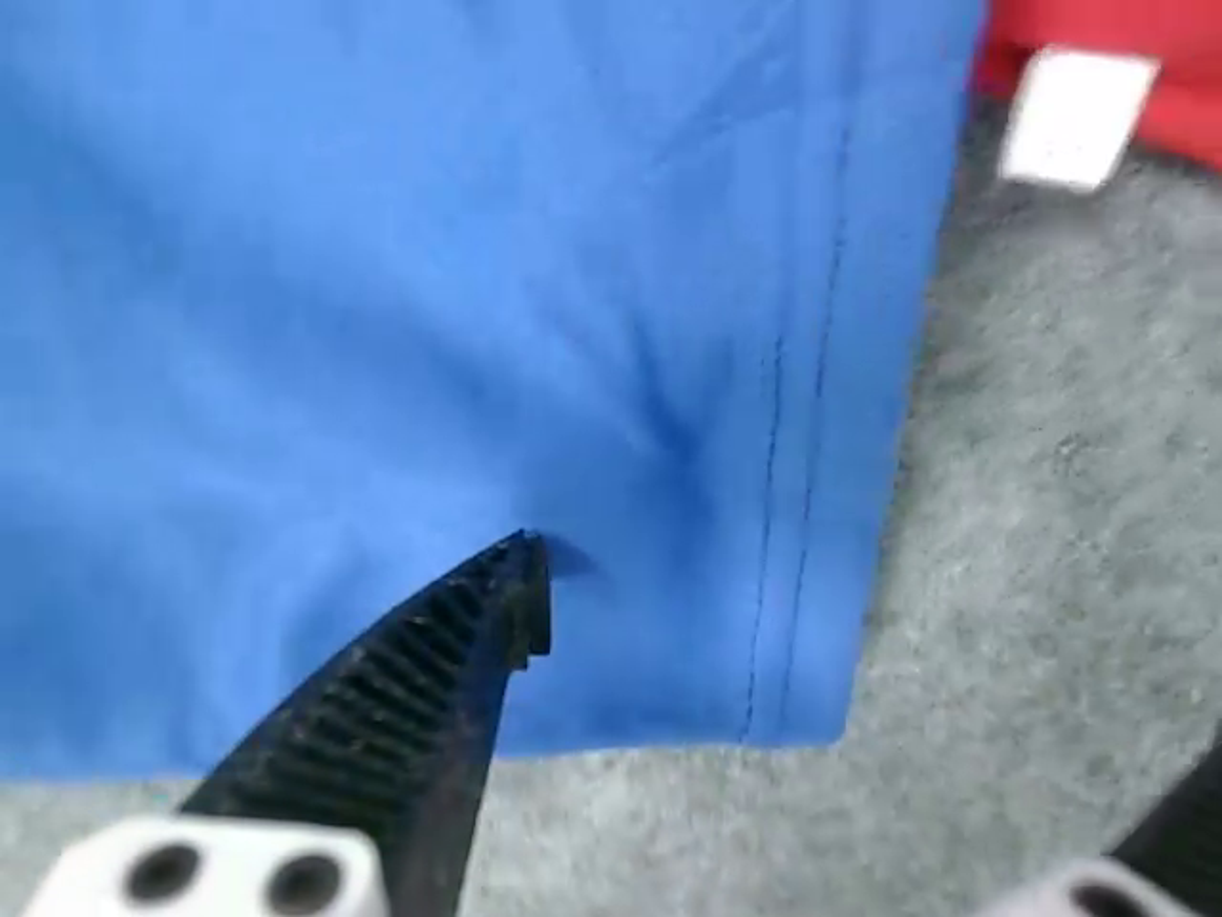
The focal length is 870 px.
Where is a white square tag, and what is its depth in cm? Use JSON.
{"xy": [1081, 113], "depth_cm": 11.1}
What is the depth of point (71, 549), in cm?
15.0
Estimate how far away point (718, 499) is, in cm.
14.1
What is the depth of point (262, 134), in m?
0.125
